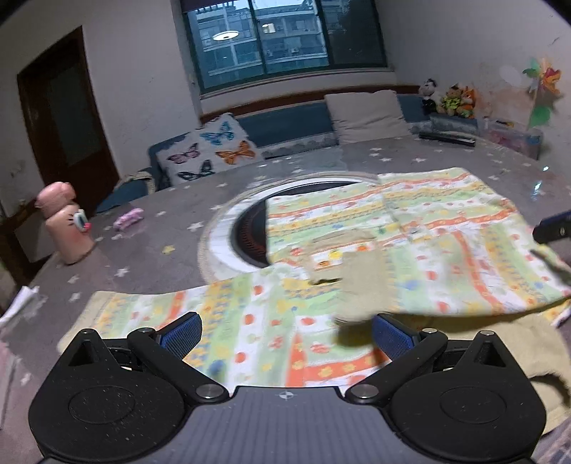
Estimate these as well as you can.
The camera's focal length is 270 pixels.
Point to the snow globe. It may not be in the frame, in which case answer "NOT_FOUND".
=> NOT_FOUND
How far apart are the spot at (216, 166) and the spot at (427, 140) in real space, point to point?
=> Around 125.4 cm.
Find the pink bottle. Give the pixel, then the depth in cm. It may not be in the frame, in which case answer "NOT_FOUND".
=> (66, 228), 35.2 cm
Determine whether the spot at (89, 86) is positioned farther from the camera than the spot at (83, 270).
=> Yes.
